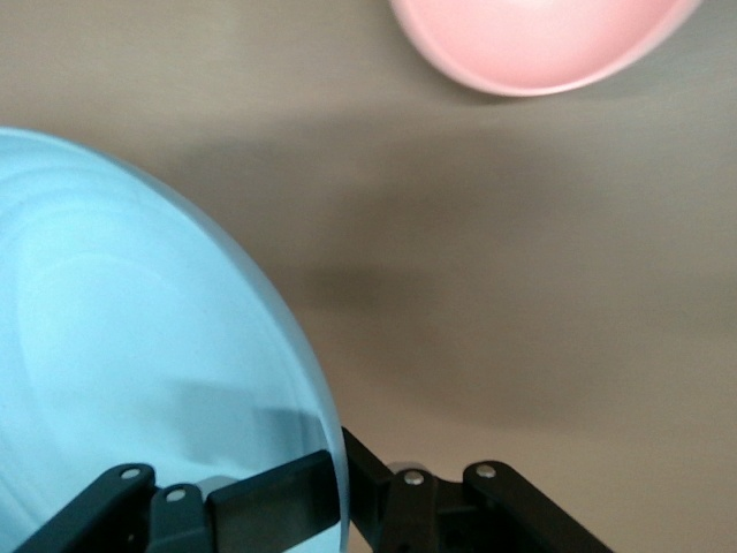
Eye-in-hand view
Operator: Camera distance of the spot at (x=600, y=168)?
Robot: 0.255 metres.
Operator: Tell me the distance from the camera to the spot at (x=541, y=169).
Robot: 0.263 metres.
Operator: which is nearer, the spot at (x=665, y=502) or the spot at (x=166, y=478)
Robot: The spot at (x=166, y=478).
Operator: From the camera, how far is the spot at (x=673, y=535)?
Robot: 0.327 metres.
